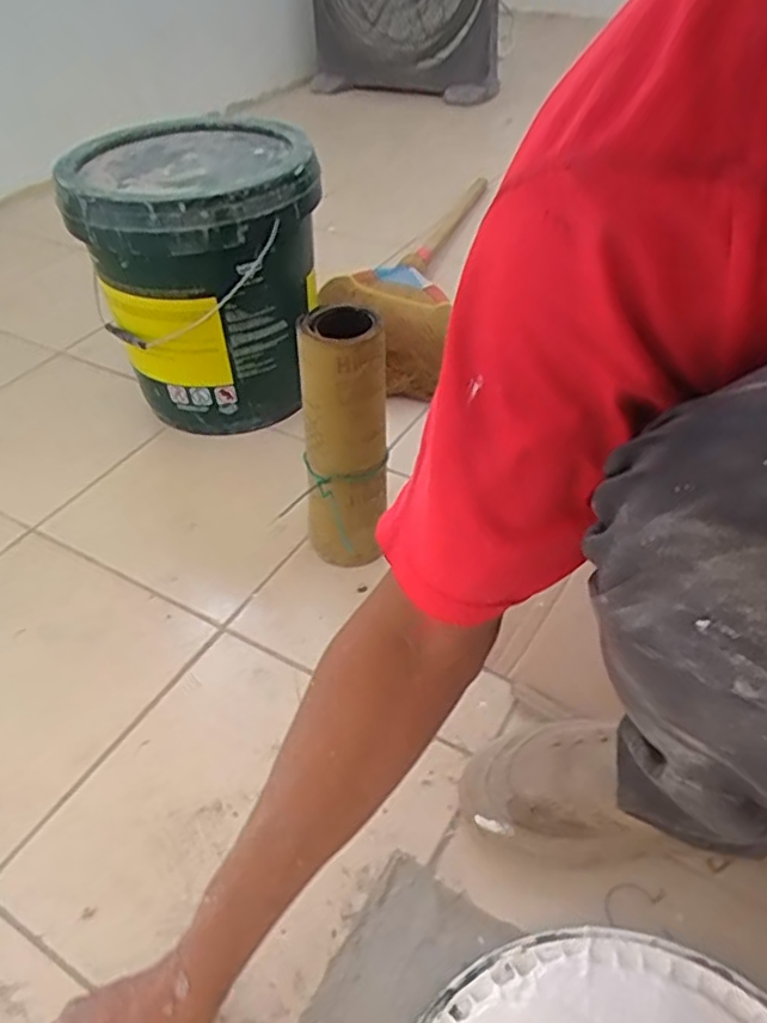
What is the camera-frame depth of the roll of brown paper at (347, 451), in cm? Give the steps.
Edge pixels: (339, 305), (352, 567)
Actual size parallel to the image plane ≈ 26.5 cm
Apparent size = sqrt((352 - 339)^2 + (567 - 305)^2) = 262 px
Focal length ≈ 720 px
Distance = focal length * actual size / apparent size = 720 * 26.5 / 262 = 72.8 cm
